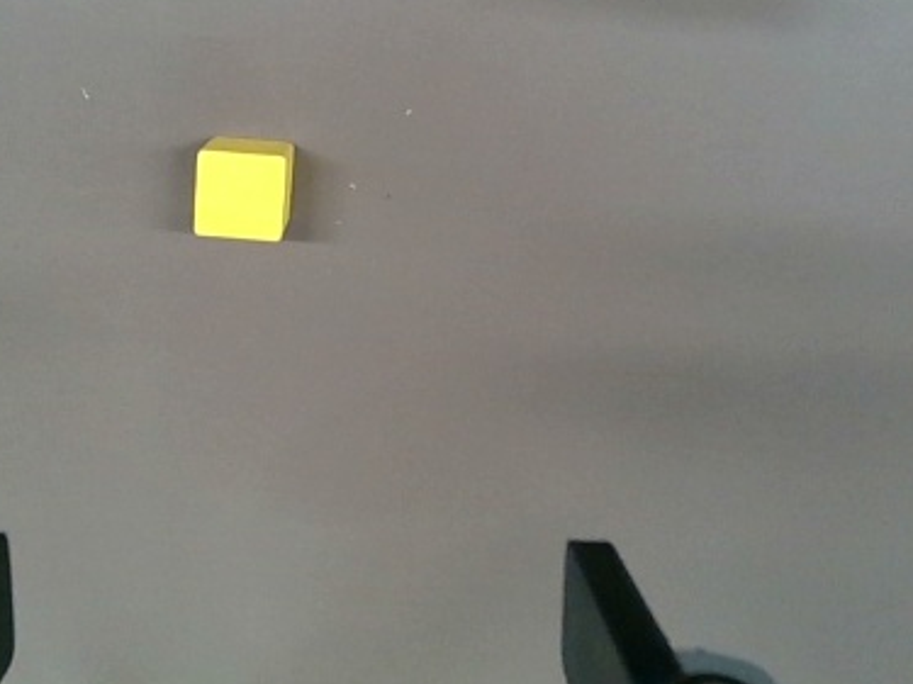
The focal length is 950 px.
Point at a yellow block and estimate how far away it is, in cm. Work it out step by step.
Position in the image: (242, 174)
Edge pixels: (195, 185), (290, 192)
Span in the image = √((290 − 195)² + (192 − 185)²) = 95 px
Real span ≈ 5.3 cm
Distance from the camera = focal length × real span / span in the image = 950 × 5.3 / 95 = 53.0 cm
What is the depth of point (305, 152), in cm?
56.7
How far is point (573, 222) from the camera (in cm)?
57.4
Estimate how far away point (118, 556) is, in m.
0.64
